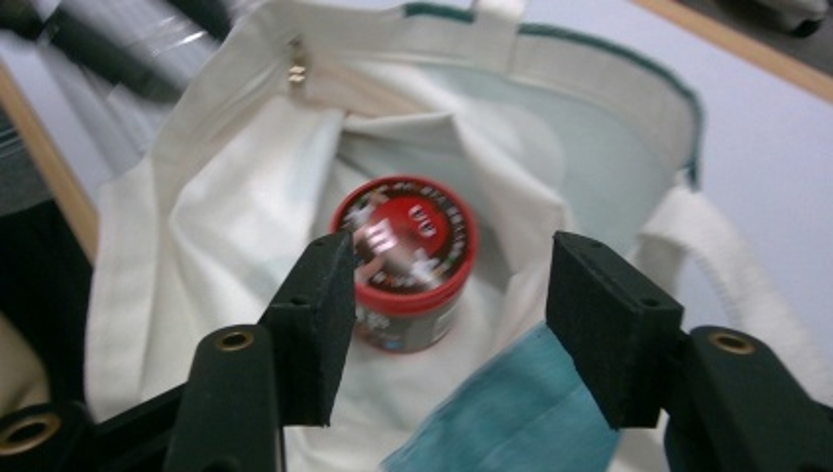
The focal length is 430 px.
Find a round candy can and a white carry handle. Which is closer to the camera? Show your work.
Round candy can: at (405, 217), depth ≈ 18.7 cm
White carry handle: at (690, 231), depth ≈ 12.3 cm
Comparison: 12.3 < 18.7
Closer to the camera: white carry handle
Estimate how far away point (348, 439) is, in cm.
20.0
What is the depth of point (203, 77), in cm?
21.7
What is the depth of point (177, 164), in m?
0.22
